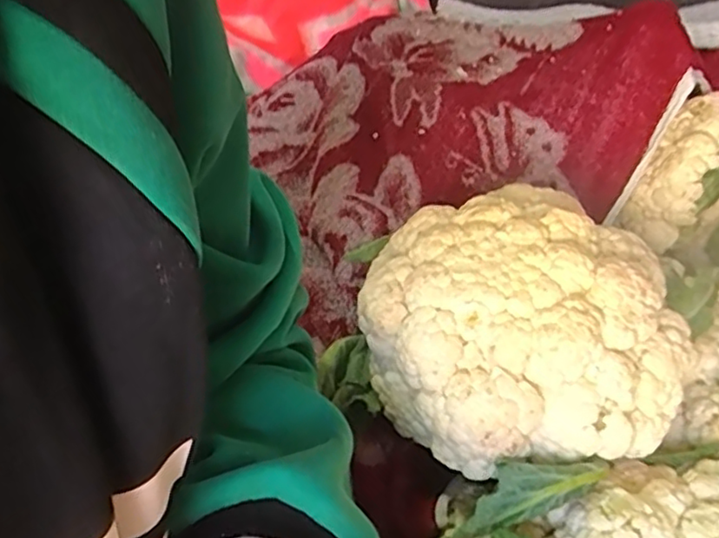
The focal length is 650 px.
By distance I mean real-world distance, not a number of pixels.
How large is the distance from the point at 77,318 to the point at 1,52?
67mm

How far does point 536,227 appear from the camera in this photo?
1.203 ft

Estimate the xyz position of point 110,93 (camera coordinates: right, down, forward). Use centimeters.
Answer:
(-6.2, -4.3, 16.0)

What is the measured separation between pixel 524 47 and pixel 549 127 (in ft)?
0.312

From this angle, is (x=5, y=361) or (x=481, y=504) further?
(x=481, y=504)

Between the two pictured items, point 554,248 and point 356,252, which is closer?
point 554,248

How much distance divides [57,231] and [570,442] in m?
0.266

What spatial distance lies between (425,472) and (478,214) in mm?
163

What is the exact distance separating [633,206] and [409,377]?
0.267 m

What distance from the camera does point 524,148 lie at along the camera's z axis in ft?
1.635

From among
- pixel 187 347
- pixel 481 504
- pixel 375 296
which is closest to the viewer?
pixel 187 347

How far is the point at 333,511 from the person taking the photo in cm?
23.2

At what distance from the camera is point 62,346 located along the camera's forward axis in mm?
162

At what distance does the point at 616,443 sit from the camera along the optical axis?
1.083 feet

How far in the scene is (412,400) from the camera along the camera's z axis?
1.163ft

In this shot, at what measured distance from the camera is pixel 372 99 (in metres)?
0.559

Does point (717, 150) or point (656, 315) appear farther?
point (717, 150)

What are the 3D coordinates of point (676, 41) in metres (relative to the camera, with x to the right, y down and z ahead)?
(0.240, -0.173, 0.492)

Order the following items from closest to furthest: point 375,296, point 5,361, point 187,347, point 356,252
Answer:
point 5,361 < point 187,347 < point 375,296 < point 356,252

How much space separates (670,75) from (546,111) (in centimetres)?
8.9

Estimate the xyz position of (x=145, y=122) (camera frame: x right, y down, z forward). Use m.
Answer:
(-0.055, -0.038, 0.167)

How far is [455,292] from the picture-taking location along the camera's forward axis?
0.347 m

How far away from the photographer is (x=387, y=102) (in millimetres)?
540
